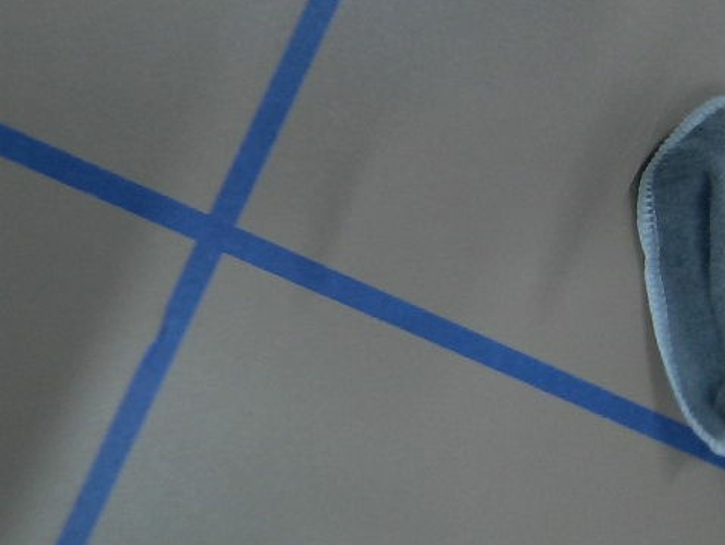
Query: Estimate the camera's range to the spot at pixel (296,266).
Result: 0.241 metres
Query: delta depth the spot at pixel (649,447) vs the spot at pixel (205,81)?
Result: 0.040 metres
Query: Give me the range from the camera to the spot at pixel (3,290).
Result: 0.228 metres
